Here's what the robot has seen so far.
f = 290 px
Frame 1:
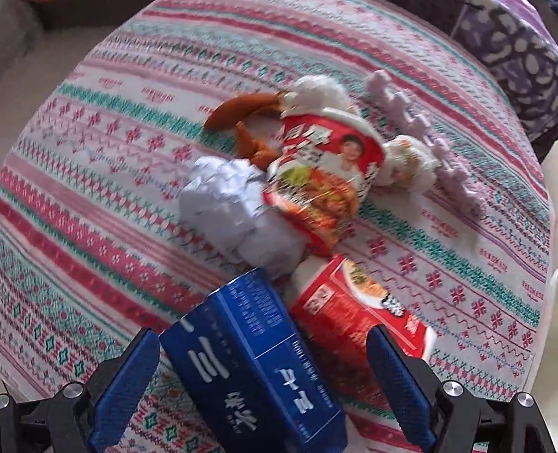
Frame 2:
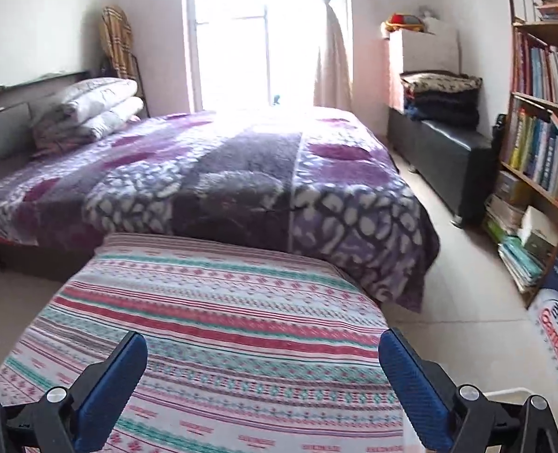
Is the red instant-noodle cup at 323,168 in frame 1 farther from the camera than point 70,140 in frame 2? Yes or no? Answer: No
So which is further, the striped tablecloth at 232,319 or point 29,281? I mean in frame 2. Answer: point 29,281
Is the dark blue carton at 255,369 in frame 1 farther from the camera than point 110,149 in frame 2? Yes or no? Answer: No
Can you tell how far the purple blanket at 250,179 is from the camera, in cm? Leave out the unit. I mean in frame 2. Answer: 63.4
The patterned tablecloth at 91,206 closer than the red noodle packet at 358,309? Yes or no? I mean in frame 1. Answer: No
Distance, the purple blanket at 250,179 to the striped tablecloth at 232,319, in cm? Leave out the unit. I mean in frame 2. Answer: 33.9
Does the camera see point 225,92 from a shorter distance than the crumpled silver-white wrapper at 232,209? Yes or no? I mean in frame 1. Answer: No
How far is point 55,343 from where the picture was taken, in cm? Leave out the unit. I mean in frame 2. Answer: 32.7
